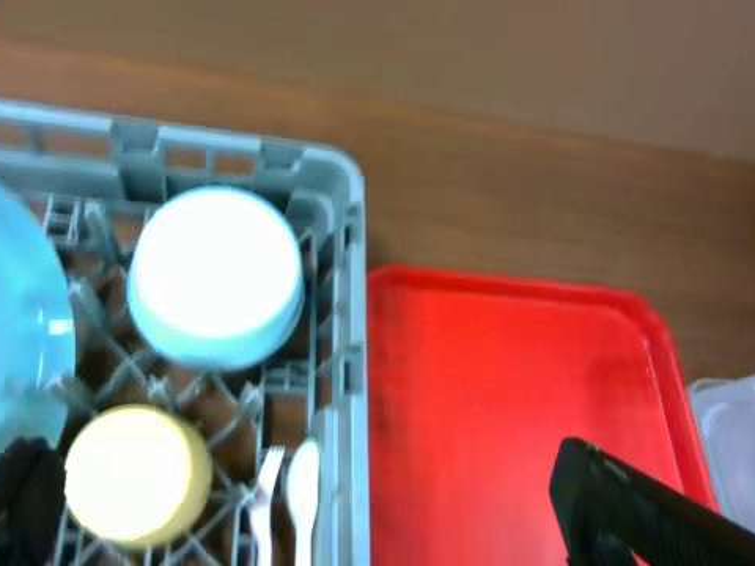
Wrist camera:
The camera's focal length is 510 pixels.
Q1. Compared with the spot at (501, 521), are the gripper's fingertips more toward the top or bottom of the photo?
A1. The gripper's fingertips are closer to the top edge than the spot at (501, 521).

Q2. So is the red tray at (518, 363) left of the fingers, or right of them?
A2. Right, no doubt.

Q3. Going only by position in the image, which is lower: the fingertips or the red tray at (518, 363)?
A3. The fingertips are lower in the image.

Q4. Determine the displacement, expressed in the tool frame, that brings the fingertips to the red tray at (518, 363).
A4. You'd move 6.8 in right, 6.7 in down and 10.8 in forward.

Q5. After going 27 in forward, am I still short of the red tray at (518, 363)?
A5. Nope

